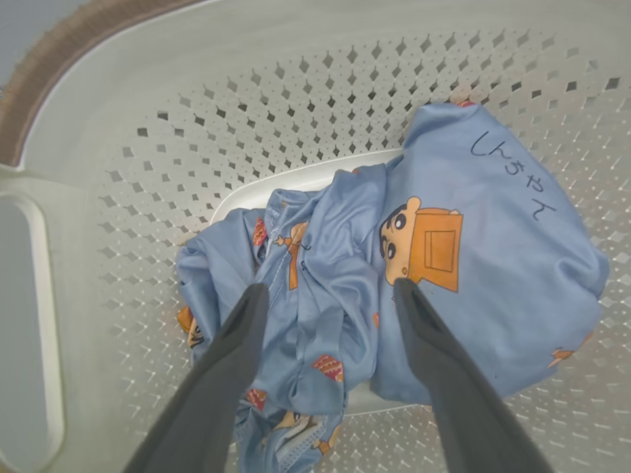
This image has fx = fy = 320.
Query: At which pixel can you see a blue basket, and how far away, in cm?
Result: No blue basket in view, so I can't say.
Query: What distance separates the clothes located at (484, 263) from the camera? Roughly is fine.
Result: 16 centimeters
